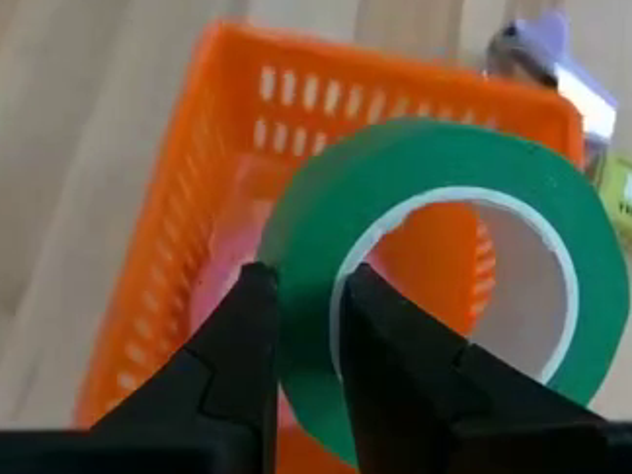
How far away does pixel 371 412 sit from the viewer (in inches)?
3.44

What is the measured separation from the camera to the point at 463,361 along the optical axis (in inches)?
2.95

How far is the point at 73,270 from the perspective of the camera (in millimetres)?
208

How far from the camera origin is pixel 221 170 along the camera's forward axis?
216 mm

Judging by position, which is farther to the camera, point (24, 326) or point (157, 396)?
point (24, 326)

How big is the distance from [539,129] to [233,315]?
0.449ft

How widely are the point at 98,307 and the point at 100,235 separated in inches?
0.99

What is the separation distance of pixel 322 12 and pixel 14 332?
16.9 cm

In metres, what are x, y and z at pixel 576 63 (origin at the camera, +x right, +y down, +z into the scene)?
(0.106, -0.071, 0.264)

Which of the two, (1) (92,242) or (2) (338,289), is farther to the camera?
(1) (92,242)

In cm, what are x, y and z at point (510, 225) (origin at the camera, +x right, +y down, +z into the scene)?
(3.4, -0.2, 11.6)

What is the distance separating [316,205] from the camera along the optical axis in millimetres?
101

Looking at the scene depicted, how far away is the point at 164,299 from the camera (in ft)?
0.59

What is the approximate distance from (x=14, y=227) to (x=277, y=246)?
0.468 feet

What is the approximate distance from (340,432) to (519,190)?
0.05m

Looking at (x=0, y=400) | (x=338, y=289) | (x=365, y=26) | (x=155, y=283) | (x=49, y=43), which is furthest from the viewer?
(x=365, y=26)

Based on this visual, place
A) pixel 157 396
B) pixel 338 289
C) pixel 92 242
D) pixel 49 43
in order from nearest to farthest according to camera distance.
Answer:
pixel 157 396 → pixel 338 289 → pixel 92 242 → pixel 49 43

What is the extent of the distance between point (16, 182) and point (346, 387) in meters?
0.17

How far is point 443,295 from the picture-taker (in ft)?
0.71

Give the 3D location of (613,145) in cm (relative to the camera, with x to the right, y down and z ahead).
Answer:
(11.4, -3.6, 25.2)

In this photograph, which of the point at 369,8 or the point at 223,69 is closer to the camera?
the point at 223,69

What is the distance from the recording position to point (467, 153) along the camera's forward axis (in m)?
0.10

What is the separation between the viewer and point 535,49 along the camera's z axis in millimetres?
234
